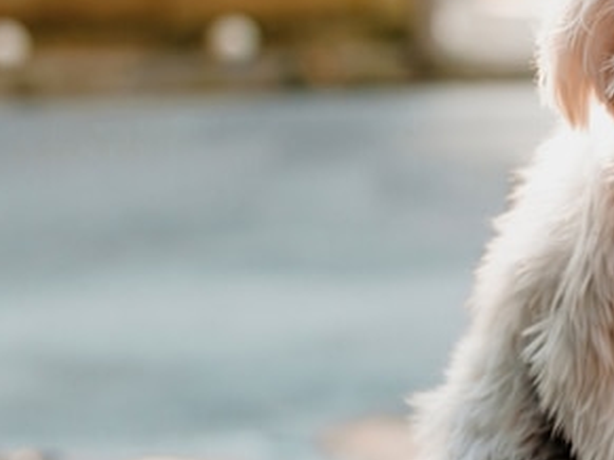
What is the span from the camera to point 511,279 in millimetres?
3341

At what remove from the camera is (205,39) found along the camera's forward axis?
704 inches

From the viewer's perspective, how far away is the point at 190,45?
17.9 meters

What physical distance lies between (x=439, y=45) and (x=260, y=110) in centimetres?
311

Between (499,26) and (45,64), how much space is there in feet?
17.4

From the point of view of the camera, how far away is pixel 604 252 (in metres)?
3.07

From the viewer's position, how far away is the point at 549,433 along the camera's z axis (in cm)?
339

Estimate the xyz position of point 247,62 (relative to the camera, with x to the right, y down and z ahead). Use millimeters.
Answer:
(-546, -1558, 15938)

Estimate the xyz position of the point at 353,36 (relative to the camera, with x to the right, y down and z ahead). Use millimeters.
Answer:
(478, -1992, 17628)

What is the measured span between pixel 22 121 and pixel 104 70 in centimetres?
286

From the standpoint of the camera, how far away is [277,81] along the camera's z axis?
14.7 metres

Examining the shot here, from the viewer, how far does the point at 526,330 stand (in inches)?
129

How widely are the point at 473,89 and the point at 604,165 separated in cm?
1107

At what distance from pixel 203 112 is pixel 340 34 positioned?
4.72 m

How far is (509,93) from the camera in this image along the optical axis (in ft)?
45.3

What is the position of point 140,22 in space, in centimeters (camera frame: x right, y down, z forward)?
(-175, -219, 1813)

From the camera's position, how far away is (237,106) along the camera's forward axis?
13.5 metres

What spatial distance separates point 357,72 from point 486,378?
11.5 m
